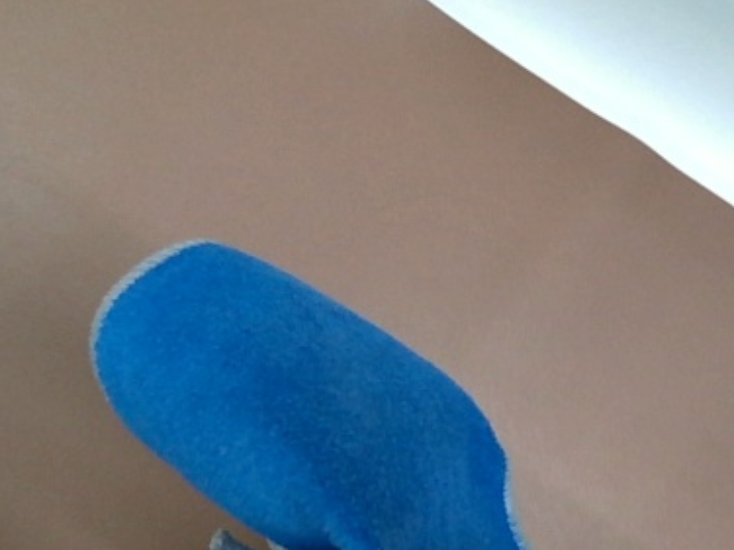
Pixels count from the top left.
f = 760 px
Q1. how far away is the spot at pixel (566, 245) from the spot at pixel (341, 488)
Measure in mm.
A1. 297

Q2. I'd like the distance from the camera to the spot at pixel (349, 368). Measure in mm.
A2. 170

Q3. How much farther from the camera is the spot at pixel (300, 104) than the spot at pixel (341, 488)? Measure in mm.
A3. 288

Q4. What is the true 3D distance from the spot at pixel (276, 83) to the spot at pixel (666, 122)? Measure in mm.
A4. 228

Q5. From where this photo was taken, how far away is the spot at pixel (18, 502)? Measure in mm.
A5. 397

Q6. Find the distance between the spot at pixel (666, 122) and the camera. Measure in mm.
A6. 441

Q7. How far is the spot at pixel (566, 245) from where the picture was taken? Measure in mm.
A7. 420

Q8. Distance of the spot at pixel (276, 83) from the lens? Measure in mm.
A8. 444

